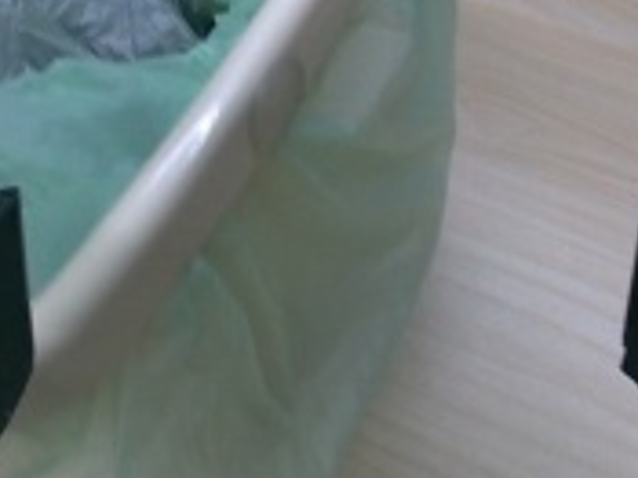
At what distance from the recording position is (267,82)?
0.510 feet

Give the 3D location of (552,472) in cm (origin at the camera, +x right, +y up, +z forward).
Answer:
(6.8, -6.8, 24.3)

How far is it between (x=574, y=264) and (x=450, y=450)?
0.076 metres

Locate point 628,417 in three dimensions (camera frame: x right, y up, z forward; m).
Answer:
(0.092, -0.053, 0.249)

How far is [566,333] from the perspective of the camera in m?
0.261

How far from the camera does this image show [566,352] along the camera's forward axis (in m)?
0.259

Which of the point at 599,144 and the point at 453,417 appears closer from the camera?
the point at 453,417

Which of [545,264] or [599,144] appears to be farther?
[599,144]

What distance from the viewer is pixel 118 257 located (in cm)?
12.6

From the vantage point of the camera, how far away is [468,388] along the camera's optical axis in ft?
0.834

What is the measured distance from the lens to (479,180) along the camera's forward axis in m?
0.287

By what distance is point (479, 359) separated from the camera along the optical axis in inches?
10.15

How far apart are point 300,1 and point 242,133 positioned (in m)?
0.033

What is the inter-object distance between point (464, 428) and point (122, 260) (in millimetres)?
153

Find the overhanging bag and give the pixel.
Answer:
(293, 290)

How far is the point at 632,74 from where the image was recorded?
305 millimetres

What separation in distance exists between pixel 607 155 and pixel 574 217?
0.030 meters
